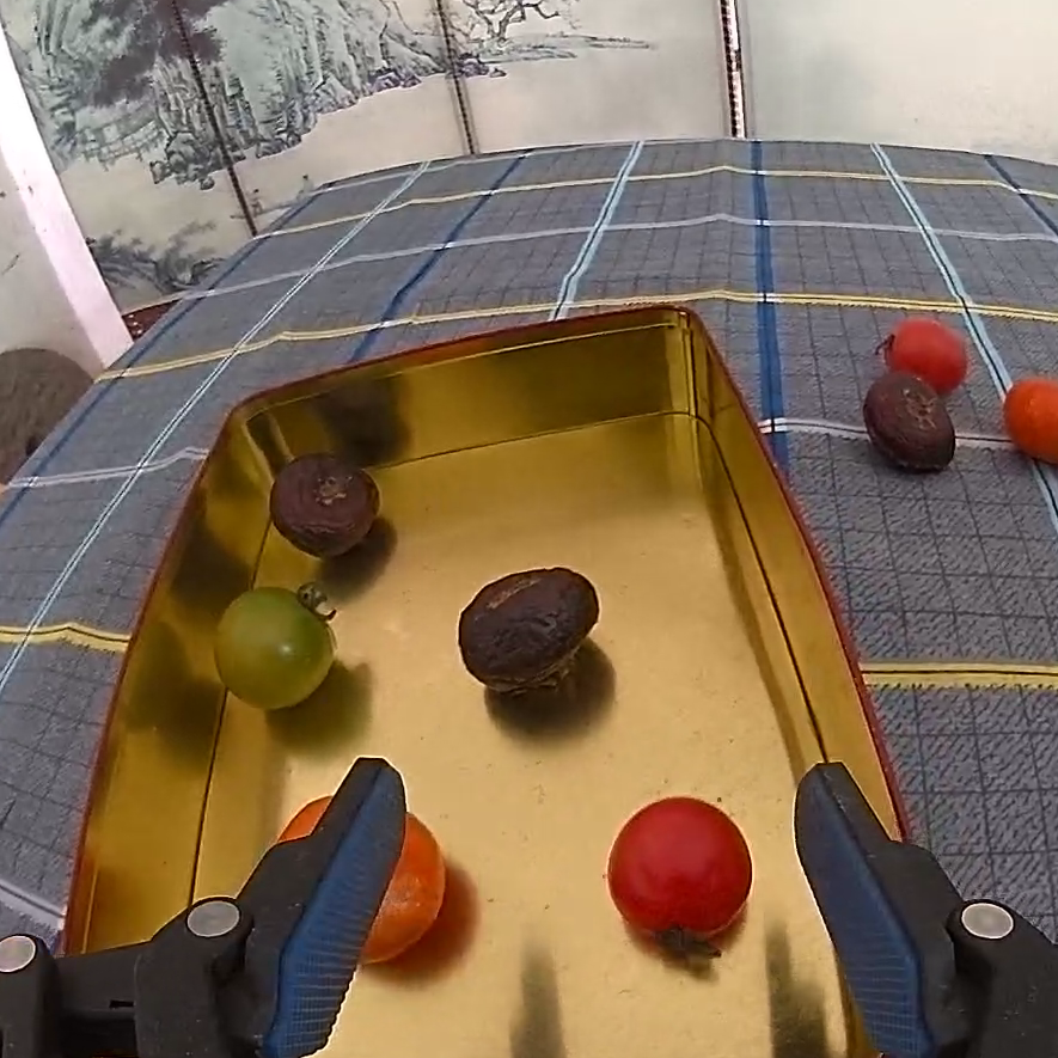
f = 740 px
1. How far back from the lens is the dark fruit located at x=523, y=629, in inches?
roughly 7.4 in
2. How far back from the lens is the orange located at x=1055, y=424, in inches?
roughly 8.7 in
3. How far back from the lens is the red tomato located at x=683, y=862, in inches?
roughly 5.6 in
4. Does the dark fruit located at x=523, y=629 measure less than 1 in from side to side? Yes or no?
no
